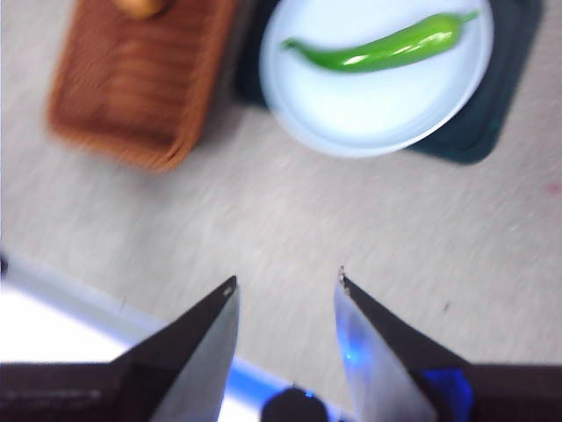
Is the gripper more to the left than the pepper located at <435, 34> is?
Yes.
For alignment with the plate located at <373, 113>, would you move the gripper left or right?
right
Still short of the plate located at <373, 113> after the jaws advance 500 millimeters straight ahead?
No.
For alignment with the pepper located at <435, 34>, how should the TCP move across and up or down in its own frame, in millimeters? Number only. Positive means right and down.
[126, -88]
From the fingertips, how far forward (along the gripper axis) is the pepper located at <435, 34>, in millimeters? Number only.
266
